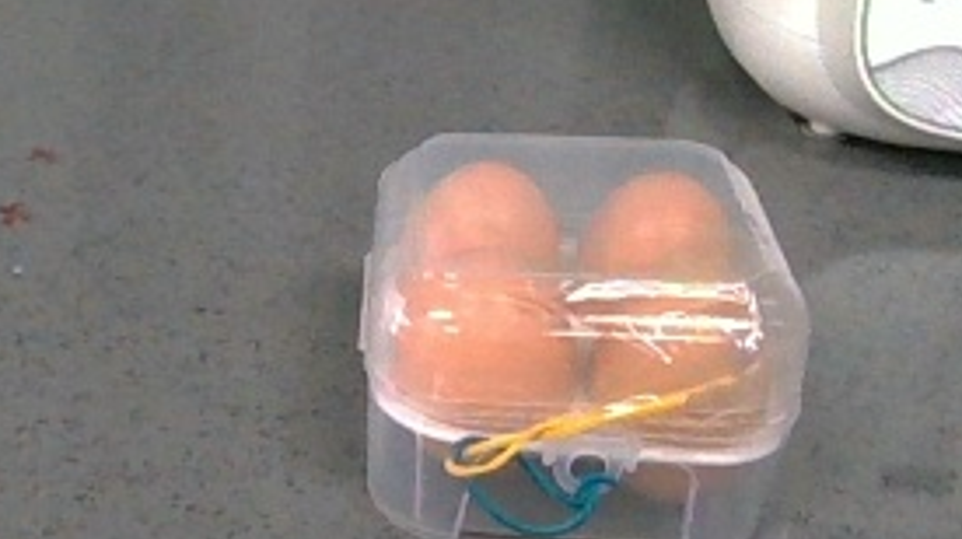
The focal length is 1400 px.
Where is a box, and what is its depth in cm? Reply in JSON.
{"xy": [578, 313], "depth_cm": 31.5}
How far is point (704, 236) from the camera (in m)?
0.34
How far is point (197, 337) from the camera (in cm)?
40.2
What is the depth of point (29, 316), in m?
0.41
